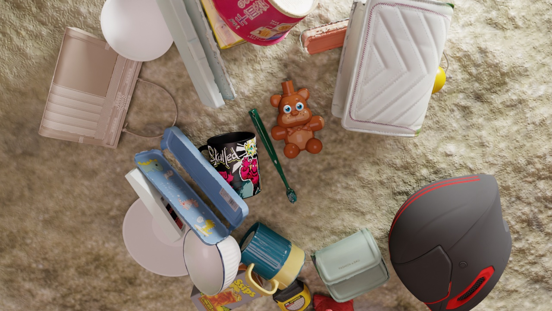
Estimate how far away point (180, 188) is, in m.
0.610
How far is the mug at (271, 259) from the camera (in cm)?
71.8
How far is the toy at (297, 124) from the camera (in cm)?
67.3
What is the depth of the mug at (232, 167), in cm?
68.6
